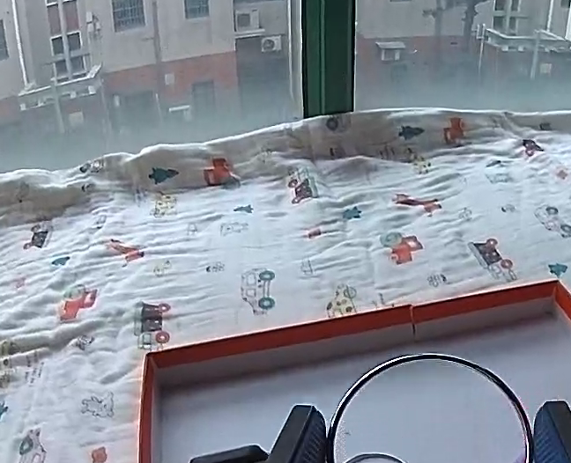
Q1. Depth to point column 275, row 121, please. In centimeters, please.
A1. 63.5 centimeters

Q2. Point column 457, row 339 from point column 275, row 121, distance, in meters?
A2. 0.362 meters

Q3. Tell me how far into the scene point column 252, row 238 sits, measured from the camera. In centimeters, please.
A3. 50.2 centimeters

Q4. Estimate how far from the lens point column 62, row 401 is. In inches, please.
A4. 14.3 inches

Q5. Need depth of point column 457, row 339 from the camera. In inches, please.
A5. 14.6 inches

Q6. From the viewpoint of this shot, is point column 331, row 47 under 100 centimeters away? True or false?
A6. True

